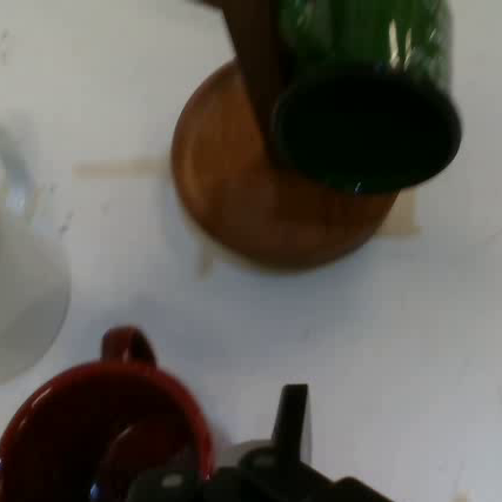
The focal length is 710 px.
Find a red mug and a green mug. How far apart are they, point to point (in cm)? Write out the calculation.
Red mug: pixel (114, 417), depth ≈ 38.2 cm
Green mug: pixel (367, 120), depth ≈ 36.9 cm
Offset across the image ≈ 20.6 cm
Depth offset = 38.2 - 36.9 = 1.3 cm
Total distance = √(offset across the image² + depth offset²) = √(20.6² + 1.3²) = 20.6 cm
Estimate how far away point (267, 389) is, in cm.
40.8
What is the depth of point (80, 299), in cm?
44.2
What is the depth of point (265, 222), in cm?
43.0
